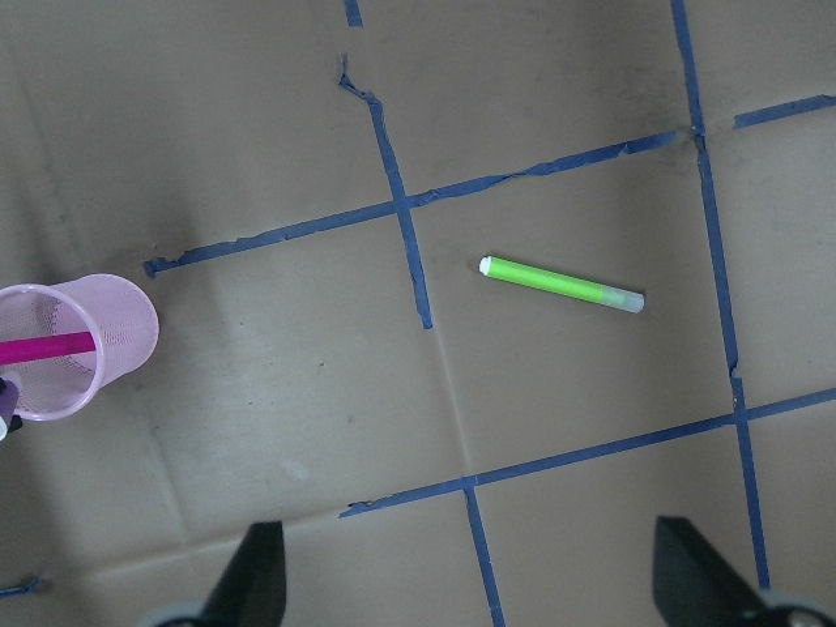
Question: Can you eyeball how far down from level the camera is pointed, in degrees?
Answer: 80°.

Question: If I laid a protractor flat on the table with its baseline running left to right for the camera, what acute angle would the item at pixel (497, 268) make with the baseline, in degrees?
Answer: 14°.

